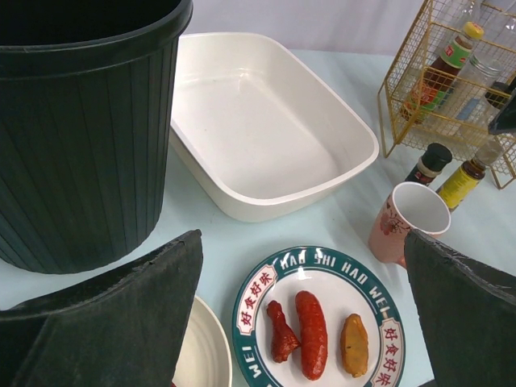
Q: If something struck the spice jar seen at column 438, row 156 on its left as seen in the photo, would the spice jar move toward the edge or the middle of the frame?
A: the edge
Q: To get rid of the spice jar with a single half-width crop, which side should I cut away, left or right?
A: right
